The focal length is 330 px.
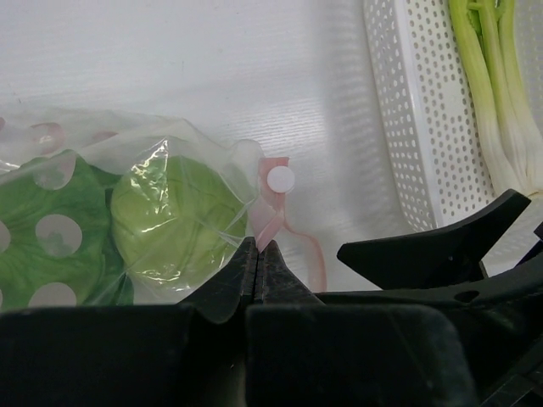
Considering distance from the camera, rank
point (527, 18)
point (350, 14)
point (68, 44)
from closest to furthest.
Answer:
point (68, 44)
point (350, 14)
point (527, 18)

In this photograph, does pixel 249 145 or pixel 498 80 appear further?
pixel 498 80

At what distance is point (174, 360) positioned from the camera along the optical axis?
0.034 meters

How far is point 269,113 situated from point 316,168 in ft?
0.242

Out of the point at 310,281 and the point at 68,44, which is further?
the point at 310,281

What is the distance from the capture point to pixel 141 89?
29.6cm

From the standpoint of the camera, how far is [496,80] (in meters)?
0.358

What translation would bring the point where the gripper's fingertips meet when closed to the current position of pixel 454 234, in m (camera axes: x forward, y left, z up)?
(0.062, -0.121, -0.001)

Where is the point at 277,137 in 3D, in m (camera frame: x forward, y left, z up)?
(0.332, -0.004, 0.070)

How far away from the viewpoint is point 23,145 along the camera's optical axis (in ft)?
0.893

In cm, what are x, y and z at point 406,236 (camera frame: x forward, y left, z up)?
(22.5, -9.0, -1.9)

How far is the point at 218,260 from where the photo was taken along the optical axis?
0.245 meters

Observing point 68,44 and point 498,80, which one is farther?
point 498,80

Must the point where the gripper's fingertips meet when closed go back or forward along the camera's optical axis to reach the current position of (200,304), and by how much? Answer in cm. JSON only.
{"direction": "back", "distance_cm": 7.3}

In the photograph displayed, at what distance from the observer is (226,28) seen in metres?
0.312

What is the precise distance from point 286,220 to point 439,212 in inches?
5.58

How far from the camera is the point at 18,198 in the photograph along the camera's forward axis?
21.6 cm

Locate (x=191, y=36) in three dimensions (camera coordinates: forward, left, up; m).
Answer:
(0.304, 0.076, 0.159)

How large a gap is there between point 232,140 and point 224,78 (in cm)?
5.9

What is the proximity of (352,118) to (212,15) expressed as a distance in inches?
6.69

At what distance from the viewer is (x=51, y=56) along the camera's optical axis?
27.6cm

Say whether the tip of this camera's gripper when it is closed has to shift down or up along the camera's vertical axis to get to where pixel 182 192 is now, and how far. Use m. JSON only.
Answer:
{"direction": "up", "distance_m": 0.028}

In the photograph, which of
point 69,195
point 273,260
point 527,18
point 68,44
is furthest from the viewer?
point 527,18

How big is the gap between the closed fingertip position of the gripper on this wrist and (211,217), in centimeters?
10.0

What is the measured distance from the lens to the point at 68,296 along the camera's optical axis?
21.9cm

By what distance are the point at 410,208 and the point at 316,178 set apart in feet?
0.328

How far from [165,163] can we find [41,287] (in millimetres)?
115
